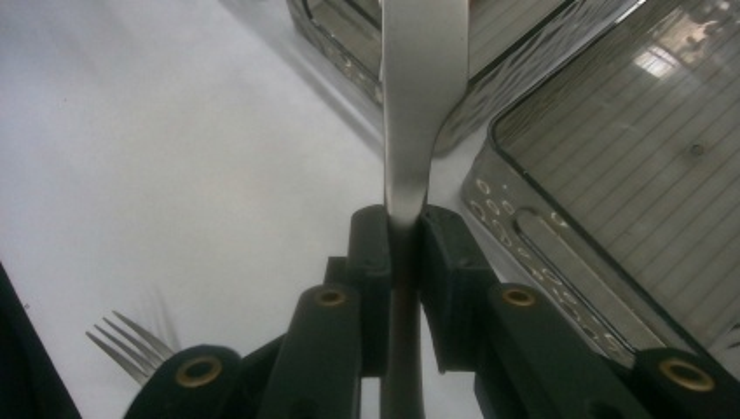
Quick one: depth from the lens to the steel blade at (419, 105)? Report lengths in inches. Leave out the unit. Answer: 3
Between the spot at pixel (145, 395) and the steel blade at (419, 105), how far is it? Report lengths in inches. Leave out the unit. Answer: 3
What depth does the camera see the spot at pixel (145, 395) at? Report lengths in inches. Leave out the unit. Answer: 2
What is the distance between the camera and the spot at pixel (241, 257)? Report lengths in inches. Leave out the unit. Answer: 9
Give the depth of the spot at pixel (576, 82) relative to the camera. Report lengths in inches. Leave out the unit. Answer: 9
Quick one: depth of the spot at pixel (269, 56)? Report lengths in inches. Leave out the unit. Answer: 11
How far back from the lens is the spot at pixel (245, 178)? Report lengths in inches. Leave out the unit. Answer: 10
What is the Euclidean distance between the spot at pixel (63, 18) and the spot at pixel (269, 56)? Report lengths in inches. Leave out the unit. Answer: 7
